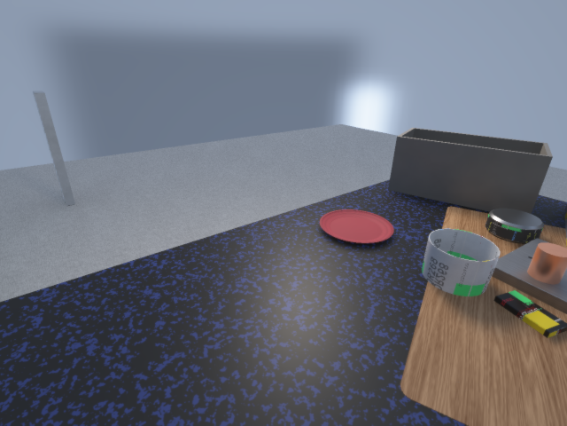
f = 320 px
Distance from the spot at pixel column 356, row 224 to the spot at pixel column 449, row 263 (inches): 8.6
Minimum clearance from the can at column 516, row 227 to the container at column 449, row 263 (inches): 5.4
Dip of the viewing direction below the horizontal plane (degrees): 25
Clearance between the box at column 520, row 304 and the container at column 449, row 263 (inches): 0.6
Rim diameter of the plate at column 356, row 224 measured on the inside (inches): 5.1
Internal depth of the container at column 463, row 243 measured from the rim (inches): 2.1
